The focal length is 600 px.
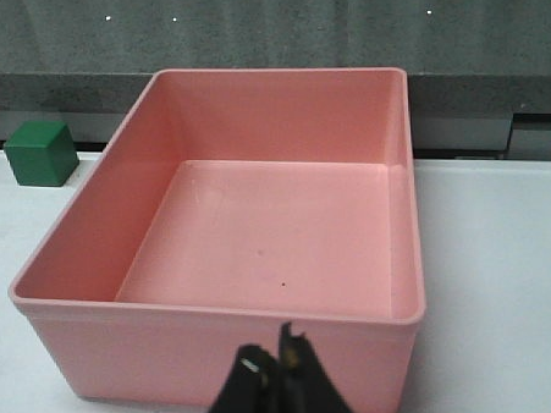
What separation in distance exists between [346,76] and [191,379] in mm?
318

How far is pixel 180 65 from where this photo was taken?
61.7cm

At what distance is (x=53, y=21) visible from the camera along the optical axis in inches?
29.09

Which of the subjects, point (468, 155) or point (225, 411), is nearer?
point (225, 411)

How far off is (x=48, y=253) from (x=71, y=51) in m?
0.344

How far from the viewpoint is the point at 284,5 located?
28.85 inches

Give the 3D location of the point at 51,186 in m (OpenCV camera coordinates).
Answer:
(-0.231, -0.021, 0.621)

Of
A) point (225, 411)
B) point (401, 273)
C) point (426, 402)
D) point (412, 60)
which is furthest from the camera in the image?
point (412, 60)

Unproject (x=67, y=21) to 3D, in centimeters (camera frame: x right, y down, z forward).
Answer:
(-25.2, -22.4, 73.6)

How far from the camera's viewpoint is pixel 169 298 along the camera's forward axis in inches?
18.76

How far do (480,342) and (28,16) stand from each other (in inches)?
25.59

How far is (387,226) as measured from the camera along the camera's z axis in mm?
534

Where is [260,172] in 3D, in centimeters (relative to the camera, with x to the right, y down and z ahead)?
(-1.5, -3.4, 61.3)

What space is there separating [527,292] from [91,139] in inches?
18.30

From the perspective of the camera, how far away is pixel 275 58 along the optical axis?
0.616 metres

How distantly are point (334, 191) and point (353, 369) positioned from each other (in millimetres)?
260

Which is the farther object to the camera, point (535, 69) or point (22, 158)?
point (22, 158)

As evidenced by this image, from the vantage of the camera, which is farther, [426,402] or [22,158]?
[22,158]

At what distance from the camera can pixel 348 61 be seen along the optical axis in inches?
23.61

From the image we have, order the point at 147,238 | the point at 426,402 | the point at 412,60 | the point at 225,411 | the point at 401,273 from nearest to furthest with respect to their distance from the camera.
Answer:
the point at 225,411
the point at 426,402
the point at 401,273
the point at 147,238
the point at 412,60

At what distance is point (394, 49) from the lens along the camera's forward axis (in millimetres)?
613

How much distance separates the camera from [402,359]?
1.105ft

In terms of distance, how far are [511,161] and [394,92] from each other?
14.6cm
